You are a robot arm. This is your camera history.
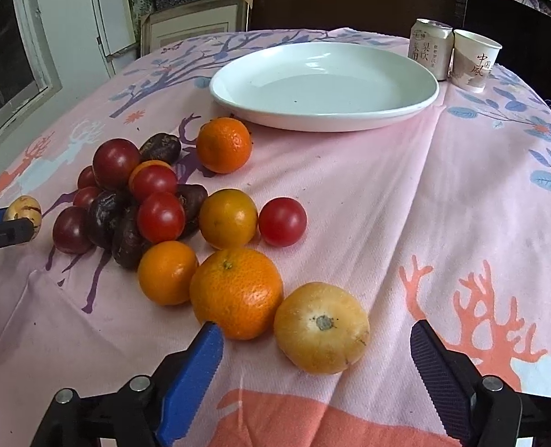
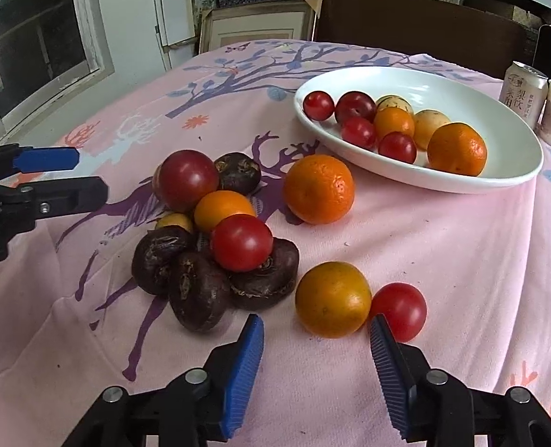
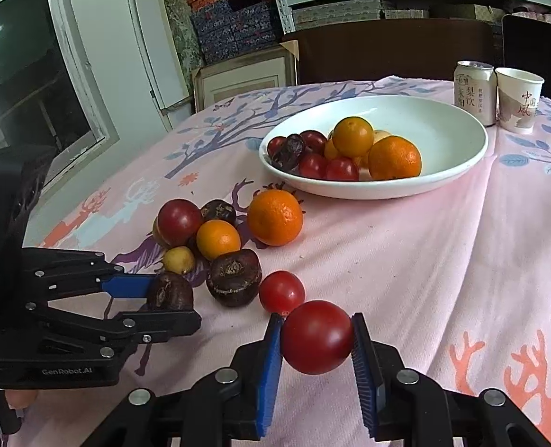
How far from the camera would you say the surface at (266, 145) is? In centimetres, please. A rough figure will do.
34
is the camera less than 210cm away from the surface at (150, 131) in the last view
yes
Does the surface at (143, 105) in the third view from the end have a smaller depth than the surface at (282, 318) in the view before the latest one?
no
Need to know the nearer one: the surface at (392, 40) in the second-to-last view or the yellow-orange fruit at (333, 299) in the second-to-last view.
yellow-orange fruit at (333, 299) in the second-to-last view
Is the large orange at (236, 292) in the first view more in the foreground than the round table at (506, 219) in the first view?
yes
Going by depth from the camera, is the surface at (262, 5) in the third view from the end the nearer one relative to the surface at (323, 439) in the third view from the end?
no
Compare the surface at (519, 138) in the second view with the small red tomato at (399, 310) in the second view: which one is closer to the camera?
small red tomato at (399, 310) in the second view
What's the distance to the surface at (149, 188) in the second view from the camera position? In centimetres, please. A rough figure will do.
25
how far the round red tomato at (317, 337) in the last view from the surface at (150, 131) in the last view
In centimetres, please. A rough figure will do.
158
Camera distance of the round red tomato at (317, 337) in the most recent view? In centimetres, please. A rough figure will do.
10
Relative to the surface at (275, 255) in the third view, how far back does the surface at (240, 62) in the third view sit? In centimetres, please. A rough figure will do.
105
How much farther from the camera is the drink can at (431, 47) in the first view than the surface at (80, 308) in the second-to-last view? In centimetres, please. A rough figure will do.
14
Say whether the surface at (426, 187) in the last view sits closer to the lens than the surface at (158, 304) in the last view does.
no
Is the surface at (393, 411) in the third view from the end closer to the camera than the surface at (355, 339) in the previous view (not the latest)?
yes
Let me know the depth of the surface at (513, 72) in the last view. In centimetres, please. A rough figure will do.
27
